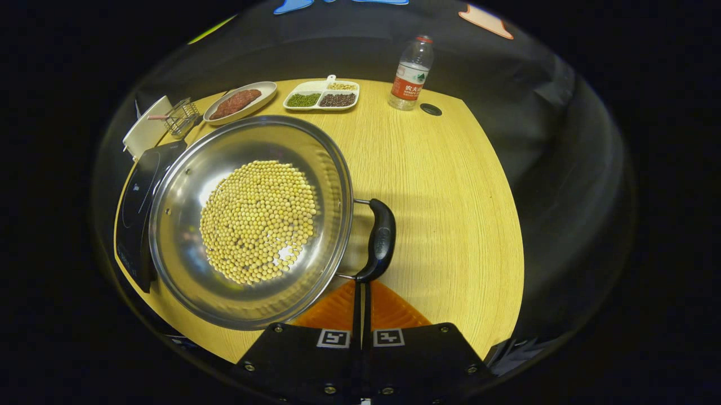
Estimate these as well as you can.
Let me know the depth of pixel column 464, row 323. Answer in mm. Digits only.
149
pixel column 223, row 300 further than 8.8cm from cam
Yes
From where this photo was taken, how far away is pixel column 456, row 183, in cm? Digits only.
23.9
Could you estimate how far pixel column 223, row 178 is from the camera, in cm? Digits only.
20.0
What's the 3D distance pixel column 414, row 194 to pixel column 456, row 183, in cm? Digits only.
7.8
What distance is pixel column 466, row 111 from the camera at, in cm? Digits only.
35.6
